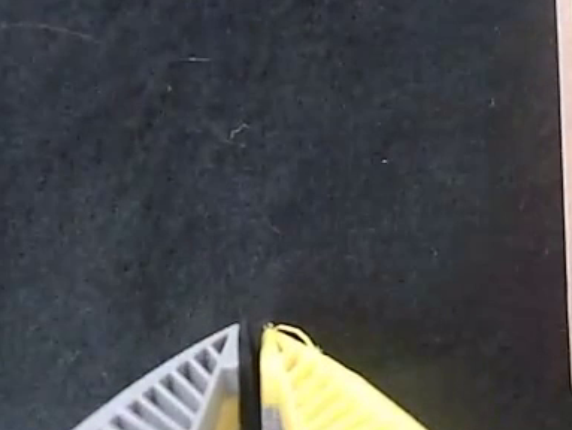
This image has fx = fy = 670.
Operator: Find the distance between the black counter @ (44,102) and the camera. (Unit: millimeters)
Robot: Somewhere near 151 millimeters.
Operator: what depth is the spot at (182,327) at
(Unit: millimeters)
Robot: I'd estimate 141 millimeters.
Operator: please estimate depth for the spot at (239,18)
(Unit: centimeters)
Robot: Its depth is about 15.3 centimeters.
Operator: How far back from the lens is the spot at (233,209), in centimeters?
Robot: It's roughly 14.5 centimeters from the lens.
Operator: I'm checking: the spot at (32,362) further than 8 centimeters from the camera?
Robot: Yes.
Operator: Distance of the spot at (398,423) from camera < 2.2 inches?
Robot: No.
